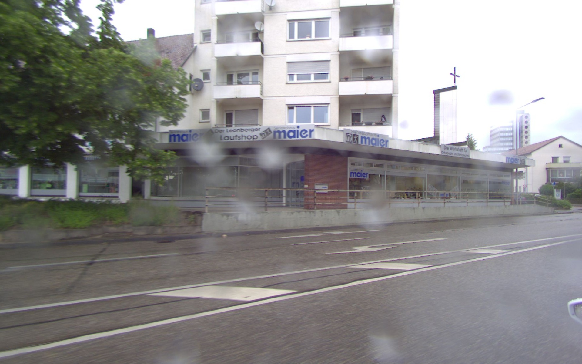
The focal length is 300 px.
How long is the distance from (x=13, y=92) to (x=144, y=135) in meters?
3.71

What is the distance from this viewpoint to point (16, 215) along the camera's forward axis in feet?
29.8

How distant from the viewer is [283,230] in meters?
11.7

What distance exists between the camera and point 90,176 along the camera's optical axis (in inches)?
828

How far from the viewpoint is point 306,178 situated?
1495 cm

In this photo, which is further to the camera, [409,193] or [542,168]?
[542,168]

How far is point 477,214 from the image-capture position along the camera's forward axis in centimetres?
1951

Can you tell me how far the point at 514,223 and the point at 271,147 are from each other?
12078 millimetres

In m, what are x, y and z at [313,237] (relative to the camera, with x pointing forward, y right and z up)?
(12.80, 0.86, -2.22)

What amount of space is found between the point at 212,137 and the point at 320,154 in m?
5.43

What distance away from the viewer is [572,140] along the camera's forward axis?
54.8 metres

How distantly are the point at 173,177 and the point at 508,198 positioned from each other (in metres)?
26.4

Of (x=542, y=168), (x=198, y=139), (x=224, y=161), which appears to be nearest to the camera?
(x=198, y=139)

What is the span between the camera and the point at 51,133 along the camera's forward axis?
9200mm

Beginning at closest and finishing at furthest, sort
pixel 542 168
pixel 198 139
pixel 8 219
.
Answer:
pixel 8 219 < pixel 198 139 < pixel 542 168

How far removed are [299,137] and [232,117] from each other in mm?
9836

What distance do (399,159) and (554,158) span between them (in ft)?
185

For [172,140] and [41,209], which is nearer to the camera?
[41,209]

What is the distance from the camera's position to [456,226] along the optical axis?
12422mm

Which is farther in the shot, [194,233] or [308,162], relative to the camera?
[308,162]

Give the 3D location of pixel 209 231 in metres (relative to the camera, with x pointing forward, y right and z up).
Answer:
(10.43, -2.94, -1.60)

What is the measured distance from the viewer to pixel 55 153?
1117 centimetres

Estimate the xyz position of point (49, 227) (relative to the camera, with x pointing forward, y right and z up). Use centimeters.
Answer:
(889, -725, -125)
